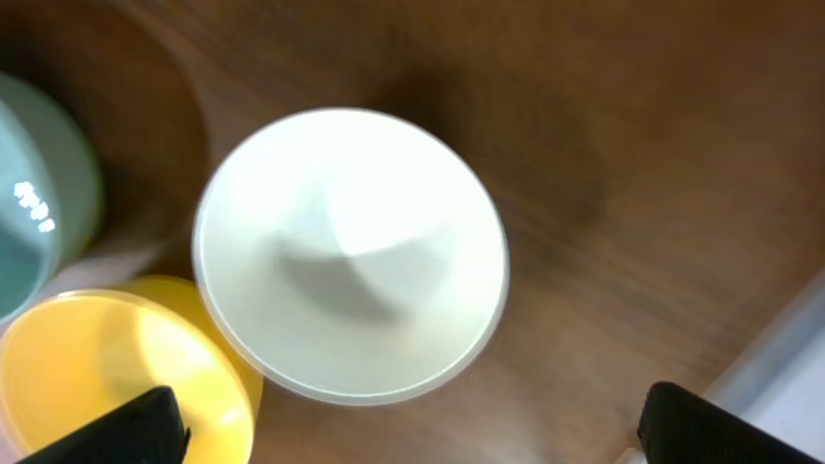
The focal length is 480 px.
The yellow bowl @ (100, 344) lies ahead of the gripper tips, along the gripper axis, by 0.132 meters.
From the viewpoint of this photo, the pale green bowl @ (21, 204) is 0.236 meters away.
Compared with the jaws, the yellow bowl @ (100, 344) is off to the left.
The lateral offset of the pale green bowl @ (21, 204) from the gripper fingertips is 0.195 meters to the left.
